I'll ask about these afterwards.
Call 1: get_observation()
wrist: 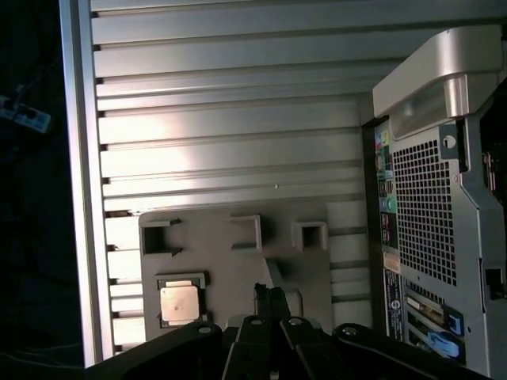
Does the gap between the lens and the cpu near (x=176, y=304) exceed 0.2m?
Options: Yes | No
Yes

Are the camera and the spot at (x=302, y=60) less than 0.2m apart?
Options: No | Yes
No

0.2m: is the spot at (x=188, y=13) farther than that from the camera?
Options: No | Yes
Yes

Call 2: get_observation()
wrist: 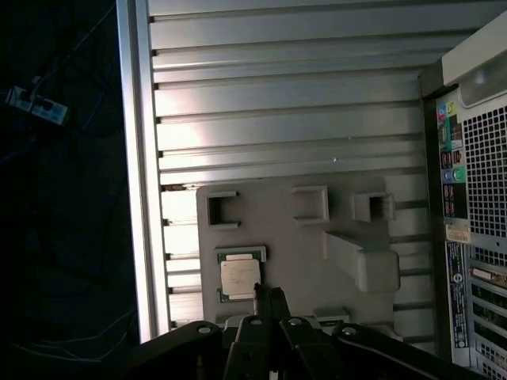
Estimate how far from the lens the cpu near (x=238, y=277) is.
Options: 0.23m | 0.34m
0.34m

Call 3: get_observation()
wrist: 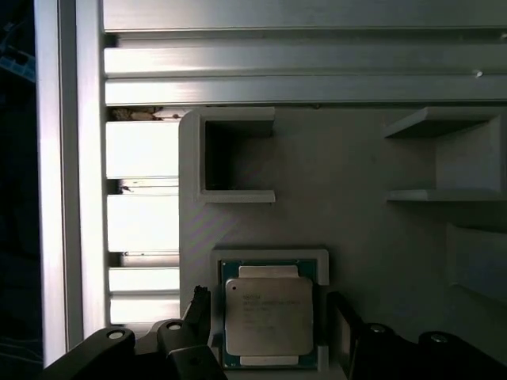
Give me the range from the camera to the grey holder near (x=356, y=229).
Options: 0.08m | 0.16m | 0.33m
0.16m

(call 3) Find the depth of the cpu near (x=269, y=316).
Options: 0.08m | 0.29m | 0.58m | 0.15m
0.15m

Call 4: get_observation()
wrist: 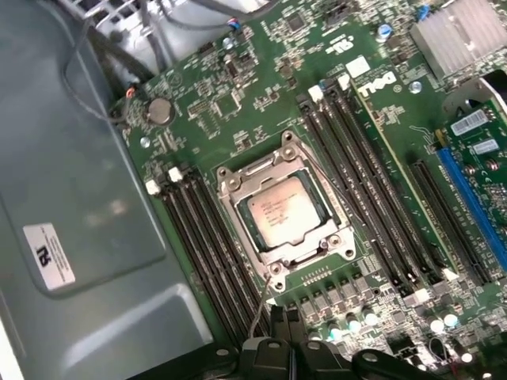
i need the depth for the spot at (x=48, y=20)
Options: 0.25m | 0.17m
0.25m

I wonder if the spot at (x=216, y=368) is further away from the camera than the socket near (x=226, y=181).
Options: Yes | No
No

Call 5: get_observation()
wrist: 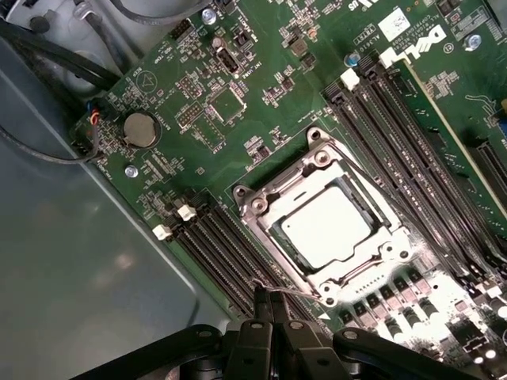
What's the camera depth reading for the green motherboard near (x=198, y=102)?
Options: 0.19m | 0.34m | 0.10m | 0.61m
0.19m

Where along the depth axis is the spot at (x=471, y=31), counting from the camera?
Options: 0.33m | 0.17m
0.17m

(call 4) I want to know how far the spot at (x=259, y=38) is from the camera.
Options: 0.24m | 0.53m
0.24m

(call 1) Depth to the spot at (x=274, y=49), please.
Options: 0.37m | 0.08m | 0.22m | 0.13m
0.37m

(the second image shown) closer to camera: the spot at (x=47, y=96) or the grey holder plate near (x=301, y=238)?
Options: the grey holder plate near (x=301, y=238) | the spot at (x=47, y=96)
the grey holder plate near (x=301, y=238)

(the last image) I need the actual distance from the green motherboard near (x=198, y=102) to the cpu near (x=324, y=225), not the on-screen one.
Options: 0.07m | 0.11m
0.11m

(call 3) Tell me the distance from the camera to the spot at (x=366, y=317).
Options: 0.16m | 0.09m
0.16m

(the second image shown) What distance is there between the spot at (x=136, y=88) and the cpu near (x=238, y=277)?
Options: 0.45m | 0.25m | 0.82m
0.25m

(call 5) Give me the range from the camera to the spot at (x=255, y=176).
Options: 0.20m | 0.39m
0.20m

